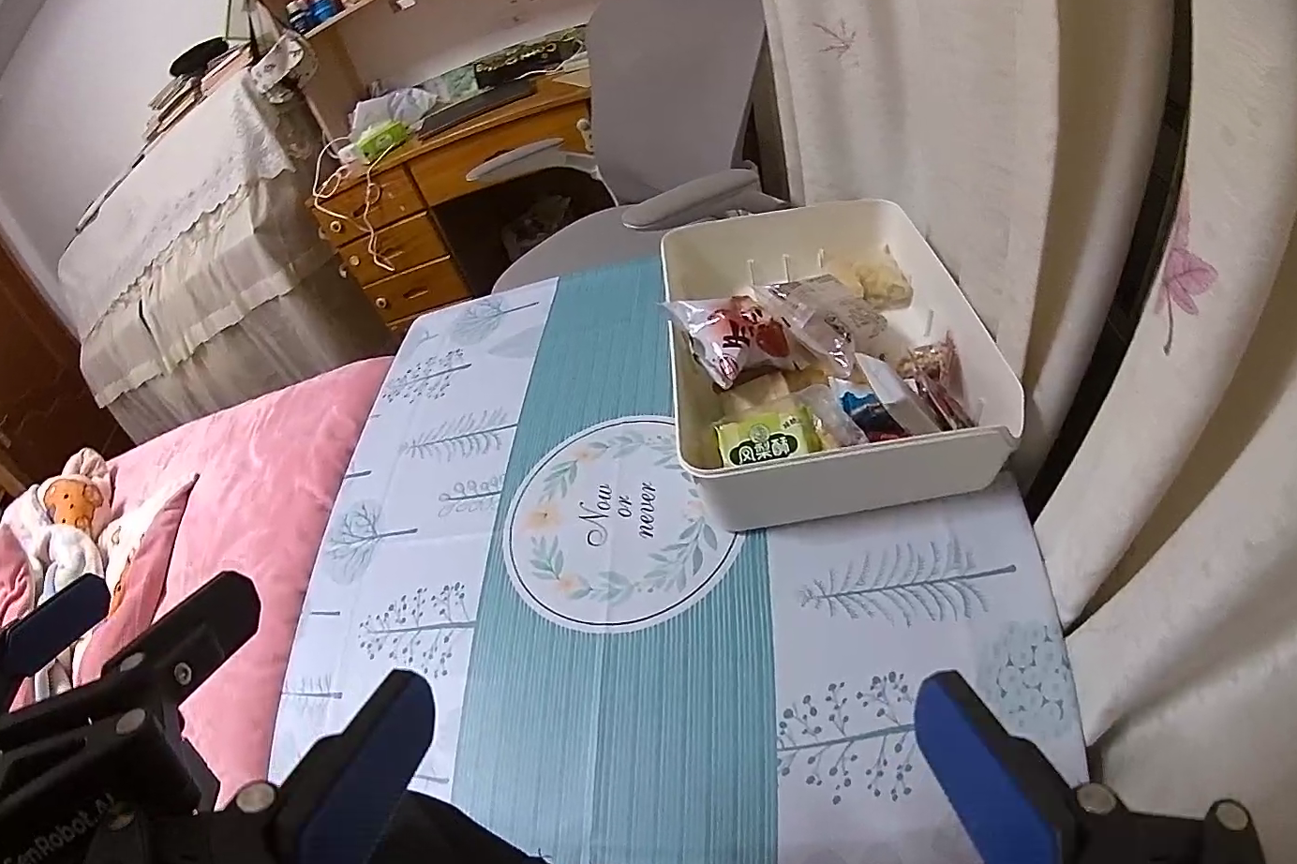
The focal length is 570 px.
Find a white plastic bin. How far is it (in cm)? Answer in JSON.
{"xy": [706, 261], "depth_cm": 53.8}
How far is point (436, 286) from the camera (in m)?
1.45
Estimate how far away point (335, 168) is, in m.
1.23
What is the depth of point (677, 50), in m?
0.76
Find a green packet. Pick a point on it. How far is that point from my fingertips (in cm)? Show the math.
Where the fingertips would meet: pixel (678, 666), depth ≈ 12.9 cm
Green packet: pixel (767, 435), depth ≈ 37.0 cm
Forward = object depth - fingertip depth = 37.0 - 12.9 = 24.1 cm
Right of the fingertips ≈ 6.0 cm
Down from the fingertips ≈ -8.5 cm
Total distance = √(forward² + right² + down²) = √(24.1² + 6.0² + (-8.5)²) = 26.2 cm
